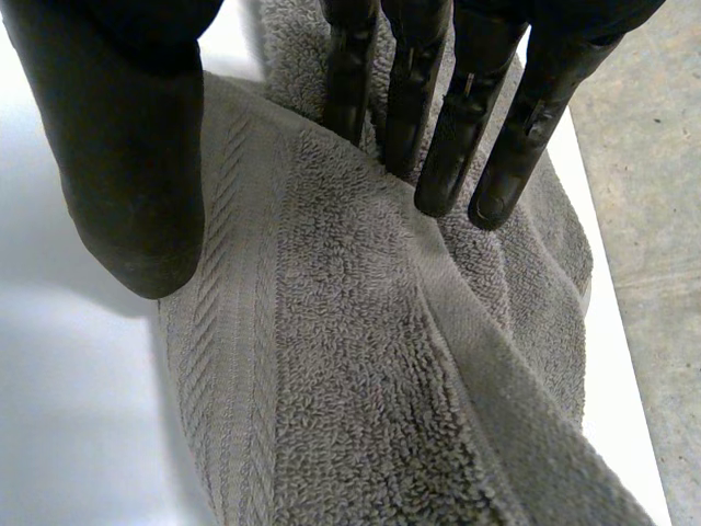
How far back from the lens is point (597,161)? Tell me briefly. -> 61.9 centimeters or so.
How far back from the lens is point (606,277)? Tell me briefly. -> 55.9 centimeters or so.
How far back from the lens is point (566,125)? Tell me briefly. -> 63.9 centimeters or so.
